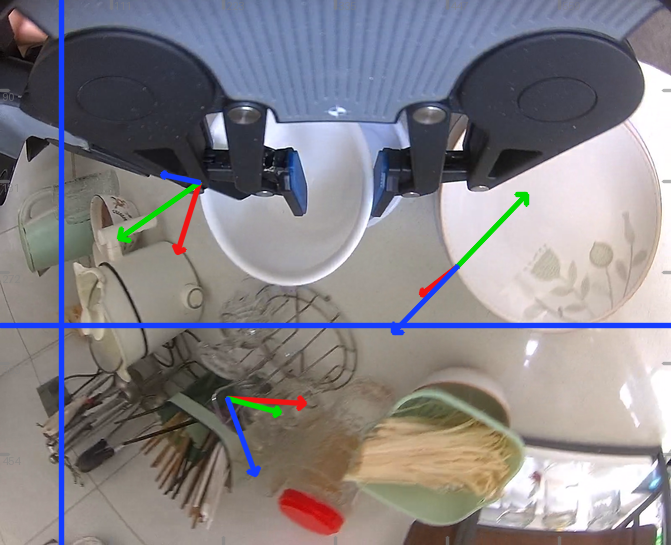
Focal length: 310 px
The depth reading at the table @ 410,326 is 33.4 centimeters.
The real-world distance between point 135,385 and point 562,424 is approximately 64.1 centimeters.
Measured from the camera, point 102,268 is 38.3 centimeters away.
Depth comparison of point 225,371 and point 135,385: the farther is point 135,385.
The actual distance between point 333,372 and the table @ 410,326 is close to 13.8 centimeters.
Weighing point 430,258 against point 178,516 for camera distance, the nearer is point 430,258.
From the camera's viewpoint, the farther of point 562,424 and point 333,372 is point 333,372.
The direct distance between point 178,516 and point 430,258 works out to 51.9 centimeters.
